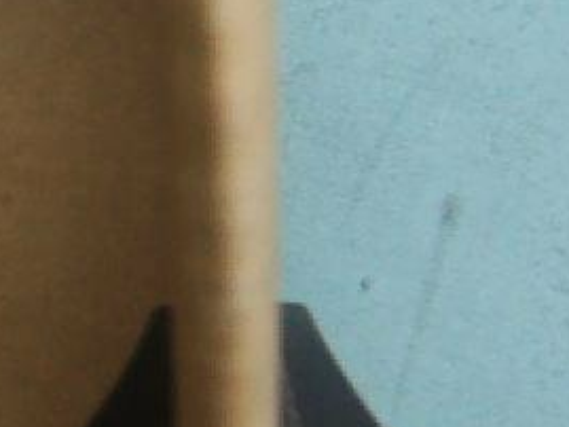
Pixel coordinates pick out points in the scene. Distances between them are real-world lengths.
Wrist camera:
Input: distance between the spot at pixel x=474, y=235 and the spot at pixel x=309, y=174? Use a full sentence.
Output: Measured in 3D, the distance from the spot at pixel x=474, y=235 to the spot at pixel x=309, y=174 is 58 millimeters.
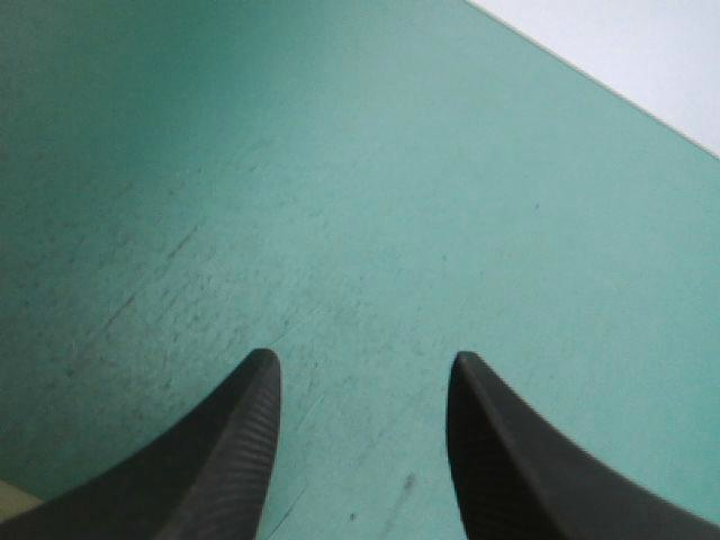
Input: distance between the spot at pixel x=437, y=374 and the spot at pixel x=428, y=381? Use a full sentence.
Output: Measured in 3D, the distance from the spot at pixel x=437, y=374 to the spot at pixel x=428, y=381 is 8 millimeters.
